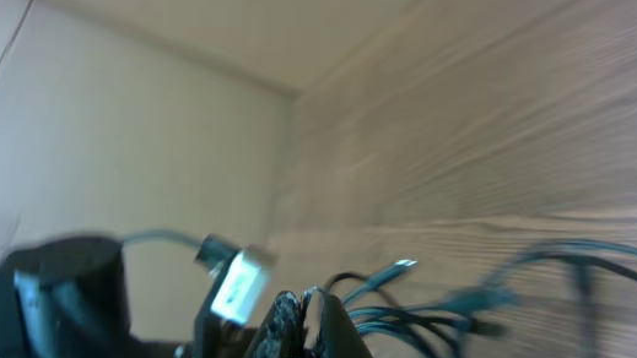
Which object has the greater depth, the point at (467,302) or the wall at (113,109)?
A) the point at (467,302) B) the wall at (113,109)

B)

Between the point at (63,323) and the point at (497,71), which is further from where the shot was taken?
A) the point at (497,71) B) the point at (63,323)

A)

Report the depth value at the point at (86,227).
A) 164.1 centimeters B) 88.4 centimeters

B)

Depth reading at the point at (589,182)?
A) 63.1 centimeters B) 32.7 centimeters C) 235.8 centimeters D) 122.0 centimeters

B)

how far is it the wall at (113,109) to the point at (63,323)
A) 133.3 centimeters B) 83.9 centimeters C) 33.2 centimeters D) 52.8 centimeters

B)

distance from the point at (86,227) to the point at (589,182)?
A) 51.3 centimeters B) 93.3 centimeters

B)

